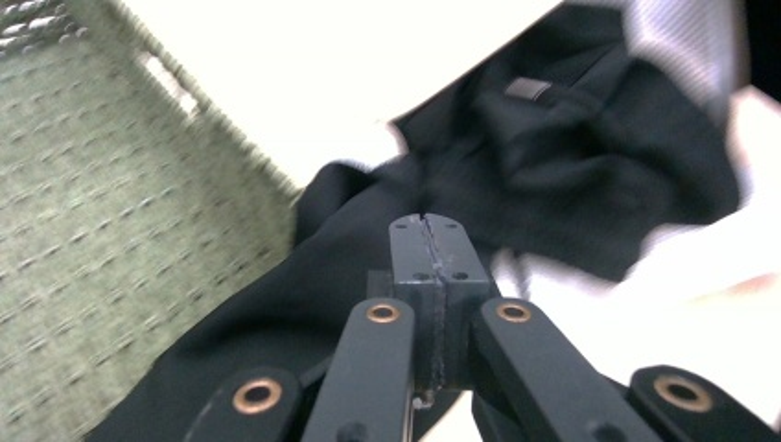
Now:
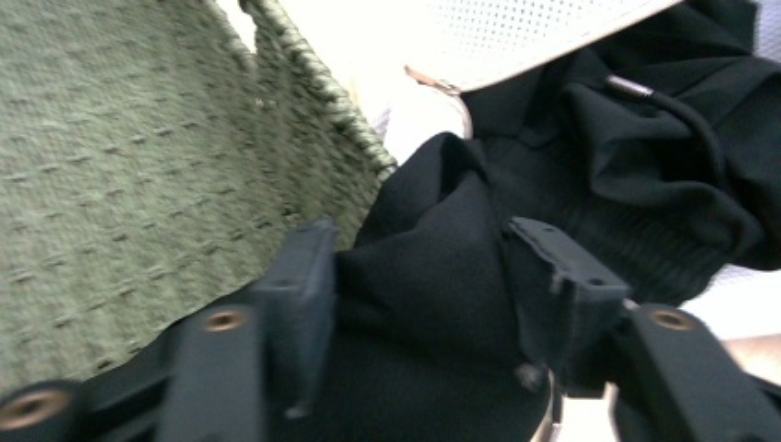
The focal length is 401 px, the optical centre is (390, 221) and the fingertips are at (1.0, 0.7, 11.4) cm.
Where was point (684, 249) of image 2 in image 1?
[610, 219]
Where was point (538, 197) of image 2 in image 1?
[479, 196]
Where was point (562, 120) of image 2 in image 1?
[482, 126]
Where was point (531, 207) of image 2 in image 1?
[472, 206]
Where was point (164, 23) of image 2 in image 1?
[140, 109]
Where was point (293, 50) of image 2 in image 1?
[219, 118]
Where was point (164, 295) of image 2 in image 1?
[163, 340]
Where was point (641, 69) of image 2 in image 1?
[544, 67]
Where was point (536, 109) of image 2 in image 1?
[464, 120]
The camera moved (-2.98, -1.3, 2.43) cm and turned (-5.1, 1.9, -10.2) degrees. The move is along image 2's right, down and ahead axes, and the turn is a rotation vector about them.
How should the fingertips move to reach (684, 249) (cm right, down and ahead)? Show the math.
Same point in image 1: (610, 219)
Lens distortion: small
Corrected for the turn = (610, 219) rotated by (5.1, -1.9, 10.2) degrees = (593, 221)
Parallax in x = 593 - 684 = -91 px
Pixels from centre = 593 - 390 = 203 px
Depth = (focal length * move right - pixels from centre * move ahead) / parallax = (401 * (-2.98) - 203 * 2.43) / (-91) = (-1194.98 - 493.29) / (-91) = -1688.27 / (-91) = 18.6 cm
Right of the camera = (x - centre x) * depth / focal length = (684 - 390) * 18.6 / 401 = 13.6 cm
Down from the camera = (y - centre y) * depth / focal length = (249 - 221) * 18.6 / 401 = 1.3 cm
From the fingertips = (right, down, depth) - fingertips = (13.6, 1.3, 18.6) - (1.0, 0.7, 11.4) = (12.6, 0.6, 7.2) cm
Between the fingers? no
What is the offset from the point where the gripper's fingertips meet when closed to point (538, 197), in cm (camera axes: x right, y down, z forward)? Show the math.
Same point in image 1: (479, 196)
Lens distortion: small
Corrected for the turn = (479, 196) rotated by (5.1, -1.9, 10.2) degrees = (472, 175)
Parallax in x = 472 - 538 = -66 px
Pixels from centre = 472 - 390 = 82 px
Depth = (focal length * move right - pixels from centre * move ahead) / parallax = (401 * (-2.98) - 82 * 2.43) / (-66) = (-1194.98 - 199.26) / (-66) = -1394.24 / (-66) = 21.1 cm
Right of the camera = (x - centre x) * depth / focal length = (538 - 390) * 21.1 / 401 = 7.8 cm
Down from the camera = (y - centre y) * depth / focal length = (197 - 221) * 21.1 / 401 = -1.3 cm
From the fingertips = (right, down, depth) - fingertips = (7.8, -1.3, 21.1) - (1.0, 0.7, 11.4) = (6.8, -2.0, 9.7) cm
Between the fingers? no
